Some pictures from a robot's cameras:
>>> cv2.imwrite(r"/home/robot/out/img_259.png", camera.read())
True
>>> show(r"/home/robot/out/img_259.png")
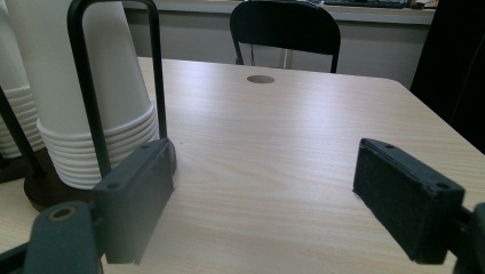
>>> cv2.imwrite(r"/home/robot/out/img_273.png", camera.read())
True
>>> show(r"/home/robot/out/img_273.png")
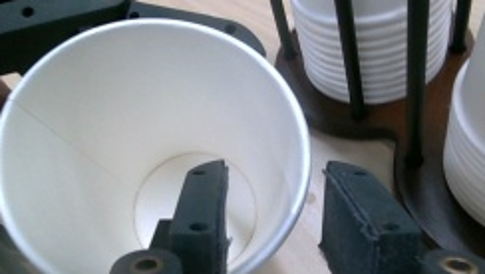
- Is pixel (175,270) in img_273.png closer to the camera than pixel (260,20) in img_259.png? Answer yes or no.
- Yes
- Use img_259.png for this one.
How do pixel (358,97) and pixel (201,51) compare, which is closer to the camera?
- Pixel (358,97)
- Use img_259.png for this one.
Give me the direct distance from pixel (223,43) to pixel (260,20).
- 58.1 cm
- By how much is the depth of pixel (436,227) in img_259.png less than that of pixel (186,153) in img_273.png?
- 9.2 cm
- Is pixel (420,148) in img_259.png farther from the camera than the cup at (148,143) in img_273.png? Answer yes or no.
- Yes
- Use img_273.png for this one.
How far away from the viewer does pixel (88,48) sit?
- 11.5 cm
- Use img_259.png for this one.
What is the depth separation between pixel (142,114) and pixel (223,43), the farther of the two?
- 129.0 cm
